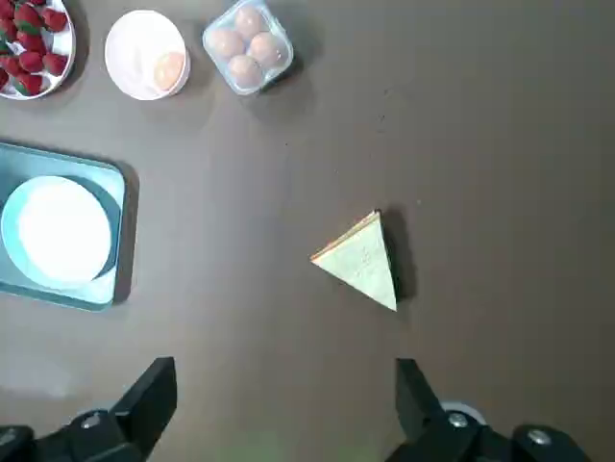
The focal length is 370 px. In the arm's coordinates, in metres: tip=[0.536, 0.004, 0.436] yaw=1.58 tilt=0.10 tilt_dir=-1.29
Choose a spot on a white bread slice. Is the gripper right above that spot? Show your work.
White bread slice: at (356, 257)
Spot straight below the gripper: (330, 228)
Gap right in the image ≈ 0.040 m
Gap up in the image ≈ -0.035 m
Image right, in the arm's axes = (cos(yaw), sin(yaw)) = (cos(1.58), sin(1.58)) = (-0.009, 1.000)
Image up, in the arm's axes = (-sin(yaw), cos(yaw)) = (-1.000, -0.009)
Move = gap right × image right + gap up × image up = 0.040 × (-0.009, 1.000) + (-0.035) × (-1.000, -0.009) = (0.035, 0.040) m
Target = tip + move = (0.536, 0.004) + (0.035, 0.040) = (0.571, 0.044) m
Distance to move = √(0.035² + 0.040²) = 0.053 m
Lined up (within 0.02 m)? 0.053 ≥ 0.02, so no
